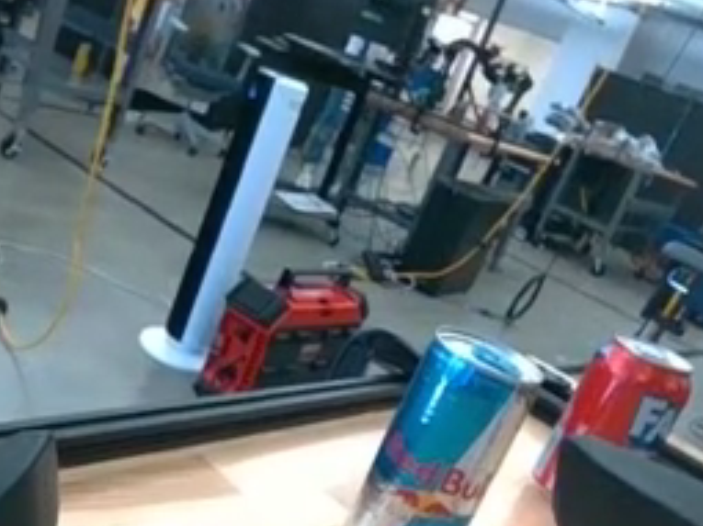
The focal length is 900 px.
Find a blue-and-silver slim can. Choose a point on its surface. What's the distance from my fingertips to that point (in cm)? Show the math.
Where the fingertips would meet: at (311, 473), depth ≈ 11.0 cm
Blue-and-silver slim can: at (475, 386), depth ≈ 37.9 cm
Forward = object depth - fingertip depth = 37.9 - 11.0 = 26.9 cm
Right of the fingertips ≈ 9.5 cm
Down from the fingertips ≈ 1.0 cm
Total distance = √(forward² + right² + down²) = √(26.9² + 9.5² + 1.0²) = 28.5 cm
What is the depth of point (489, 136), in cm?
445.5
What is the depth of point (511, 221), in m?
4.545
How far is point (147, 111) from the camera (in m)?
5.281
